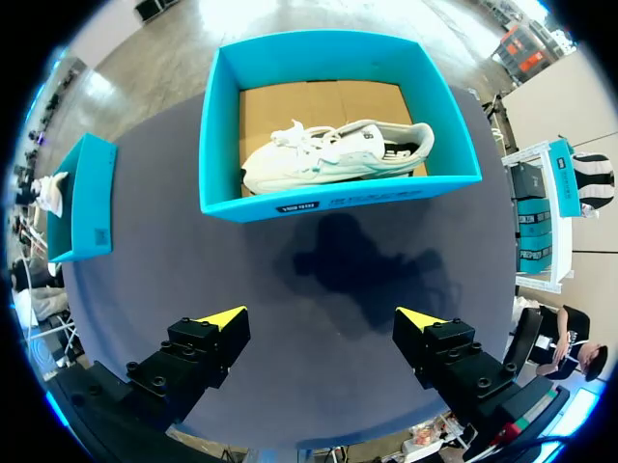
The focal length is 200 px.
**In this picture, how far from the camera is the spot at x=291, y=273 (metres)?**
Looking through the camera, the spot at x=291, y=273 is about 0.339 m away.

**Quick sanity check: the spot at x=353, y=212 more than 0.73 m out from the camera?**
no

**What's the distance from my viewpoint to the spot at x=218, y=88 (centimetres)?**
The z-distance from the camera to the spot at x=218, y=88 is 22.0 cm.

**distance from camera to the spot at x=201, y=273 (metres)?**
Looking through the camera, the spot at x=201, y=273 is about 0.328 m away.

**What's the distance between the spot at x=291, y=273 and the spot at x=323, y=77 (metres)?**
The distance of the spot at x=291, y=273 from the spot at x=323, y=77 is about 0.398 m.

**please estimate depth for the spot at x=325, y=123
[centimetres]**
From the lens, the spot at x=325, y=123 is about 34.0 cm away.

